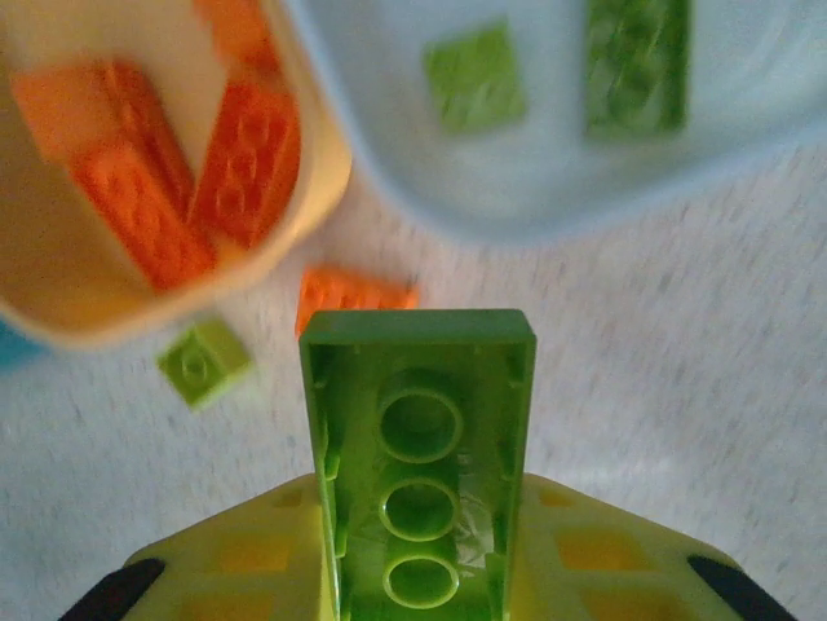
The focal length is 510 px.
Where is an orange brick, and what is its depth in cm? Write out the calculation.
Position in the image: (251, 167)
Opposite edges: (231, 236), (273, 91)
Size in the image = √((273 − 231)² + (236 − 91)²) = 151 px
Real size ≈ 6.3 cm
Depth = focal length × real size / size in the image = 510 × 6.3 / 151 = 21.3 cm
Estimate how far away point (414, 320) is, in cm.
7.5
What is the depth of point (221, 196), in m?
0.211
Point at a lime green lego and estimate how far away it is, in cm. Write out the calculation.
Position in the image: (208, 359)
Opposite edges: (174, 386), (236, 337)
Size in the image = √((236 − 174)² + (386 − 337)²) = 79 px
Real size ≈ 3.7 cm
Depth = focal length × real size / size in the image = 510 × 3.7 / 79 = 23.9 cm
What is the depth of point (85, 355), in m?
0.280
